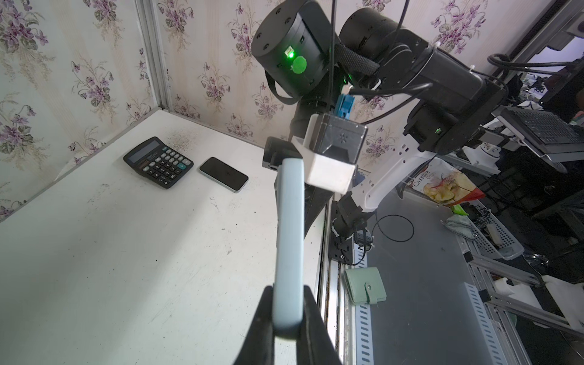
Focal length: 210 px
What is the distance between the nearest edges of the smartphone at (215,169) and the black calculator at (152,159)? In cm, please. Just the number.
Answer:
2.1
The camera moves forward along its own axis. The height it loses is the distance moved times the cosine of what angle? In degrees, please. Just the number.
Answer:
44
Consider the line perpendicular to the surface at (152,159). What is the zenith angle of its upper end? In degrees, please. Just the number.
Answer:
9
